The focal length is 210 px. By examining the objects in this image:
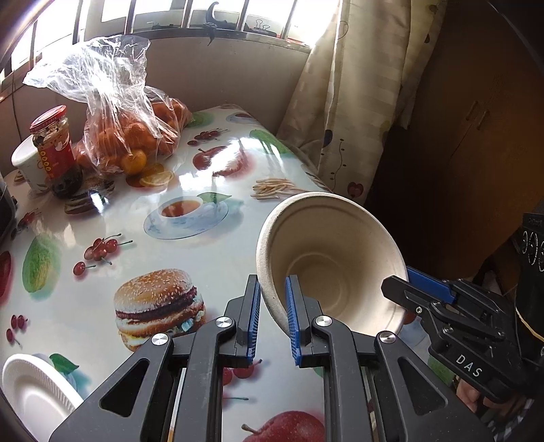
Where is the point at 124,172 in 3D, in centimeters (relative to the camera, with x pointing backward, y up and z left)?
(-25.1, 8.4, 22.1)

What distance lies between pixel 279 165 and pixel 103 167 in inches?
11.29

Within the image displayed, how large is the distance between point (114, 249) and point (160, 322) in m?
0.102

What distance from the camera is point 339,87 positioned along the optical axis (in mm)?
353

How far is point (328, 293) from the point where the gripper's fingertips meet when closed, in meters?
0.071

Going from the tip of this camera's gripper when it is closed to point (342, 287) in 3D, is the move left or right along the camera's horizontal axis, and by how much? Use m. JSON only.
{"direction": "right", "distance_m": 0.065}

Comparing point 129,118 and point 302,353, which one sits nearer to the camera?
point 302,353

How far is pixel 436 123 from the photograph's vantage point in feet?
1.799

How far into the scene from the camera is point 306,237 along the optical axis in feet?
0.560

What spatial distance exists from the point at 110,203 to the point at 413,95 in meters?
1.003

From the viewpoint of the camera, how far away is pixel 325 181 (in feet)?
1.565

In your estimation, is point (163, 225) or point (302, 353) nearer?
point (302, 353)

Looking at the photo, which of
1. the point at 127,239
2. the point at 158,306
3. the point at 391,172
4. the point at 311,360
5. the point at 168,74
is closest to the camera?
the point at 311,360

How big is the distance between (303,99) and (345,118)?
20.9 cm

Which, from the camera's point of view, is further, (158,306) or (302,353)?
(158,306)

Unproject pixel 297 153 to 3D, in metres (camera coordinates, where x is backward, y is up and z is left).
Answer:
(-0.619, 0.231, -0.084)

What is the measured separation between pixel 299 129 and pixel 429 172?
0.561 m

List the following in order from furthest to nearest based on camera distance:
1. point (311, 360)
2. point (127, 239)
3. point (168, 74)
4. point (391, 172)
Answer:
1. point (391, 172)
2. point (168, 74)
3. point (127, 239)
4. point (311, 360)

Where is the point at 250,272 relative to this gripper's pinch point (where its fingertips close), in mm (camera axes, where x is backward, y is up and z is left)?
(-90, -13, 22)

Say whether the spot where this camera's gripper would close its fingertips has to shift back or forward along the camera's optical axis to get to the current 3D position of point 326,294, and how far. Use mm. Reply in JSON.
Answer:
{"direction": "forward", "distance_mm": 42}

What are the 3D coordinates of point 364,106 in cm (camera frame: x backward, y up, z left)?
(-36.4, 26.2, -20.3)

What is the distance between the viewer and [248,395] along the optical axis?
14.1 cm

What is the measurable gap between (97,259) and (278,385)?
0.765 ft

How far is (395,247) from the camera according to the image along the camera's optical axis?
0.157 meters

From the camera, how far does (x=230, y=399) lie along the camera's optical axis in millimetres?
135

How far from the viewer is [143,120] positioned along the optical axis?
0.791 ft

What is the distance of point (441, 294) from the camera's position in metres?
0.125
